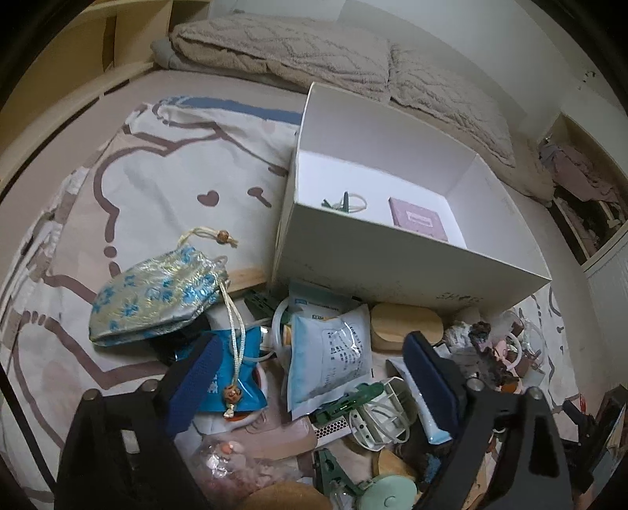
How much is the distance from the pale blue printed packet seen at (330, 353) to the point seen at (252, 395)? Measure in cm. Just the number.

5.5

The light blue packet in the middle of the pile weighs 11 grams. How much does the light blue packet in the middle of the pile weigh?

The light blue packet weighs 11 grams.

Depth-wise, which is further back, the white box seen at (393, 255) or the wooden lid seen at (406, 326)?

wooden lid

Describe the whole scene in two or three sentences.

A large open white box sits on a bed covered with a patterned sheet, with quilted pillows behind it. In front of the box is a cluttered pile of small items, including a shiny drawstring pouch, packets, clips and wooden pieces. Dark gripper jaws reach in from the bottom of the view.

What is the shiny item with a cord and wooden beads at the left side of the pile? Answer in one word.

Pouch

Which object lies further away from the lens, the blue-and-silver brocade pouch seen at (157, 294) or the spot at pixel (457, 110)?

spot at pixel (457, 110)

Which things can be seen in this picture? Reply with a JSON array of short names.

["open box", "drawstring pouch", "light blue packet", "green clips", "wooden pieces", "pillows", "patterned bed sheet", "gripper jaws"]

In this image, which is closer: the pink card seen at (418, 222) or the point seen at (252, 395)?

point seen at (252, 395)

